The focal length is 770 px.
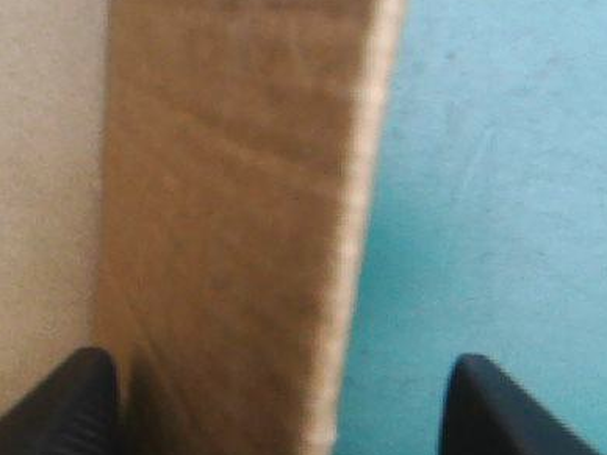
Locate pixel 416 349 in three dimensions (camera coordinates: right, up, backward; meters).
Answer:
(0.026, -0.028, -0.179)

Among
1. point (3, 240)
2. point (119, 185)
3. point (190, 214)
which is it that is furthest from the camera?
point (3, 240)

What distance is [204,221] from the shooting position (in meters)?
0.10

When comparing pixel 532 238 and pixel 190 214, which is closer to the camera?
pixel 190 214

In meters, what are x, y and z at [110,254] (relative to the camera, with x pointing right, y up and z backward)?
(-0.038, -0.005, -0.152)

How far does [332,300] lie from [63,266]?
111mm

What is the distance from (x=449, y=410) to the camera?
0.382ft

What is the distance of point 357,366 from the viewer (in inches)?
7.05

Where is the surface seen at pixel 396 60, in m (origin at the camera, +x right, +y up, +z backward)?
(0.020, 0.036, -0.165)

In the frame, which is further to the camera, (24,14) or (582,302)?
(582,302)

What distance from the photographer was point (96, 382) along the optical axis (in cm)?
10.6

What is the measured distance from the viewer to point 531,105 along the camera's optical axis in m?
0.17

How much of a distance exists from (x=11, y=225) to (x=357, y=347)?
0.08 meters

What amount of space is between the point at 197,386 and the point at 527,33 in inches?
4.31

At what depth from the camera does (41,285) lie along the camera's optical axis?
0.17 metres

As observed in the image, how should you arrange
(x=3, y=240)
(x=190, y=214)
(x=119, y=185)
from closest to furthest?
1. (x=190, y=214)
2. (x=119, y=185)
3. (x=3, y=240)

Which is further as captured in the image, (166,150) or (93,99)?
(93,99)

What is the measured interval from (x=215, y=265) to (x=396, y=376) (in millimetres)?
95

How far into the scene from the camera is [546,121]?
6.69 inches

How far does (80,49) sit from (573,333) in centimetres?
12.6

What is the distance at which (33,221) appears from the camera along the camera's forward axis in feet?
0.55

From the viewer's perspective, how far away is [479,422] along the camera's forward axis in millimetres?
104
